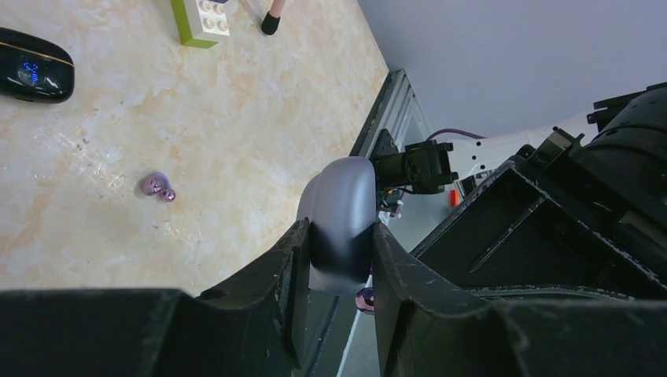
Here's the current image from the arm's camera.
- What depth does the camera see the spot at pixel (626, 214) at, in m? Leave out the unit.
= 0.143
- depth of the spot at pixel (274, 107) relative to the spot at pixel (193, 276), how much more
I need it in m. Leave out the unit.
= 0.118
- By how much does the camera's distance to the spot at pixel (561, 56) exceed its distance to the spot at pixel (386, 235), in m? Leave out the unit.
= 0.550
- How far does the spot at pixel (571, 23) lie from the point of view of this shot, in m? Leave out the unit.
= 0.631
